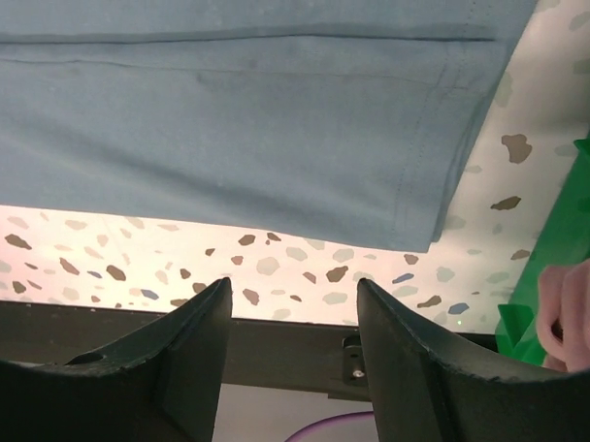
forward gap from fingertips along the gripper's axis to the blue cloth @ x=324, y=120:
8.9 cm
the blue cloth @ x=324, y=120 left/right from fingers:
right: 1.5 cm
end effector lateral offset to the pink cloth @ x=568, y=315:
right: 9.7 cm
